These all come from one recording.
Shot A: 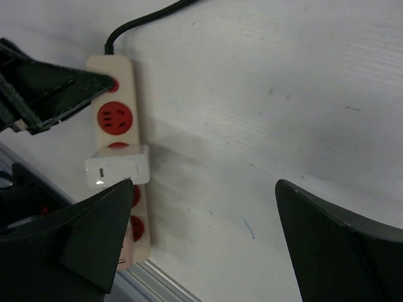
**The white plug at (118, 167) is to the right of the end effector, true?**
no

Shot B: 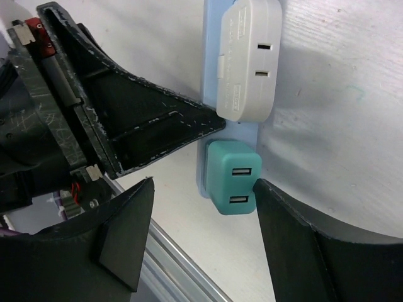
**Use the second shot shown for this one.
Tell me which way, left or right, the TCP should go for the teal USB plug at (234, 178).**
right

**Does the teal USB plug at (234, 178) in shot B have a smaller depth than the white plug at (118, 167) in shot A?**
yes

